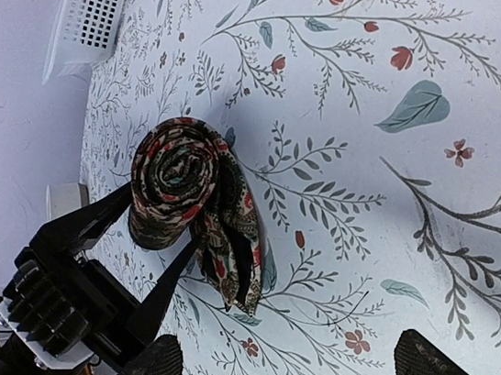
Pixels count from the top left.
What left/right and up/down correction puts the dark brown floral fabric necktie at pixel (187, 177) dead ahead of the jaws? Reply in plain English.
5.8 cm left and 1.6 cm up to line up with the dark brown floral fabric necktie.
